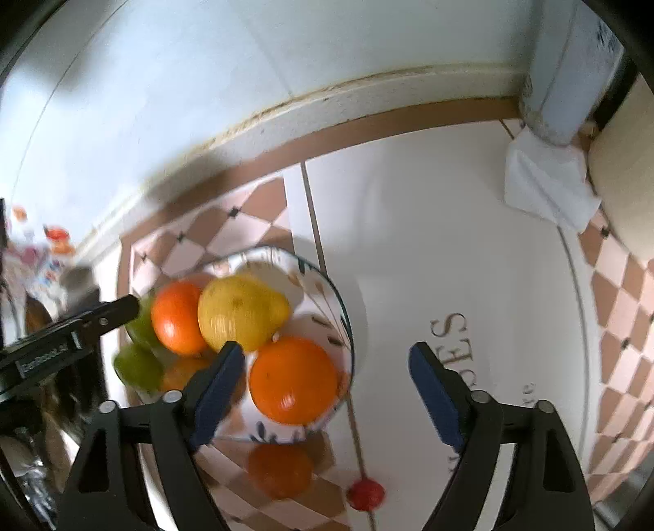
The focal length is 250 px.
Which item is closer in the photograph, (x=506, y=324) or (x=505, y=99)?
(x=506, y=324)

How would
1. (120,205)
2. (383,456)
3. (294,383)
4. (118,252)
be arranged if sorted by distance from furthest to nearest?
1. (118,252)
2. (120,205)
3. (383,456)
4. (294,383)

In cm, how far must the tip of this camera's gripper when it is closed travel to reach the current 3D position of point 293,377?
3.3

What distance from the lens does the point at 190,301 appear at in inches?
6.84

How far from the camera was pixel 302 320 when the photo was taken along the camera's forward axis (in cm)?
19.6

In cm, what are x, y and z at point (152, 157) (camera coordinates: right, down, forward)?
(-19.7, -13.6, 21.5)

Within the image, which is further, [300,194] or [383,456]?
[300,194]

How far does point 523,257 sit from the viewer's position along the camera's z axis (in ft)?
0.53

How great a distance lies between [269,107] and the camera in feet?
0.67

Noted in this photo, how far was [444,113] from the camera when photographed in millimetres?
201

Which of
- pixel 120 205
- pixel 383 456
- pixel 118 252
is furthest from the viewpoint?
pixel 118 252

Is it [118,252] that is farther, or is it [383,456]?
[118,252]

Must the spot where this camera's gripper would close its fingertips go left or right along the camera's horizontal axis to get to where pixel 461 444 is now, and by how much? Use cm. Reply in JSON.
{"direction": "right", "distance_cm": 4.1}

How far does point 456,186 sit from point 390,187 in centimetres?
6.0

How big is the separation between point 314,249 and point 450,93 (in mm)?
224

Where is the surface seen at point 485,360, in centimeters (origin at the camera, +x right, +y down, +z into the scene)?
(12.4, 6.4, 15.9)

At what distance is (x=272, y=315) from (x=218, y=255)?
0.391 feet

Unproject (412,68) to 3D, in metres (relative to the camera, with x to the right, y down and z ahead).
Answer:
(0.085, -0.203, 0.172)

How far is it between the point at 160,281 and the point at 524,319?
381 mm

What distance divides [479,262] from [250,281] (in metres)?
0.17

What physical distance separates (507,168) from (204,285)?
29.4cm

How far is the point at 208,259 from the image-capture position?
24.8cm

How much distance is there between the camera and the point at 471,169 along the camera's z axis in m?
0.19

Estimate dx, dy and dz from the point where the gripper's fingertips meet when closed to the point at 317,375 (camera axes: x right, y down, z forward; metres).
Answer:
(-0.005, 0.023, 0.016)

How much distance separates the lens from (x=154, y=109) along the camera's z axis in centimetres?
15.6

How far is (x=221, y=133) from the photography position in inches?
8.68

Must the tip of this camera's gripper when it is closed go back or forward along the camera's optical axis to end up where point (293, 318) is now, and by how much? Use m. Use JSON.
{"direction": "forward", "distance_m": 0.070}
